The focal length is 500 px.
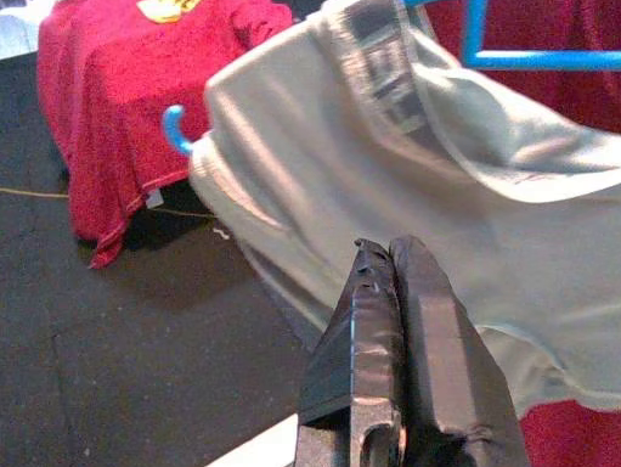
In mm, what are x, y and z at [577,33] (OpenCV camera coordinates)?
(146, -109, 256)

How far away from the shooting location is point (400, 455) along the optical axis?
0.06 metres

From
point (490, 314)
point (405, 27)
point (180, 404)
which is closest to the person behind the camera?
point (405, 27)

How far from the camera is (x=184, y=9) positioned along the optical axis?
121.6 cm

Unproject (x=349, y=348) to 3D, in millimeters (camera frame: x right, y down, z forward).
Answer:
(5, 16, 69)

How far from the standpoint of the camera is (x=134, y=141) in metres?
1.10

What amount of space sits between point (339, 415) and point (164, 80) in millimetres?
1156

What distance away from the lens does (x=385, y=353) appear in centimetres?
6.8

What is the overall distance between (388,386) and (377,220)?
0.17 metres

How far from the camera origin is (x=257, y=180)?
23.1 cm

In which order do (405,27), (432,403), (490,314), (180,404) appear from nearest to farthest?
(432,403) < (405,27) < (490,314) < (180,404)

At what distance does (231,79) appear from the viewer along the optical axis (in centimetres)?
21.6

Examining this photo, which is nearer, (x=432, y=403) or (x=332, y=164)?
(x=432, y=403)

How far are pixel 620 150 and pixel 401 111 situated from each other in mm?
94

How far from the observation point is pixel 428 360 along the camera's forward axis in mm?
64

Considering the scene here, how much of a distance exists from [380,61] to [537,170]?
81mm

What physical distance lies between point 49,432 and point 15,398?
11.9 centimetres

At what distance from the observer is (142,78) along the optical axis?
43.39 inches

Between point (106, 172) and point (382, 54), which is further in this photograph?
point (106, 172)

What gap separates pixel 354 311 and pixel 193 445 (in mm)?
943

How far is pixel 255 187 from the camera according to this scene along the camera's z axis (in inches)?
9.16

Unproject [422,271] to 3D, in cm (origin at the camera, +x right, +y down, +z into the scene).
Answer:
(1.8, 0.6, 7.9)
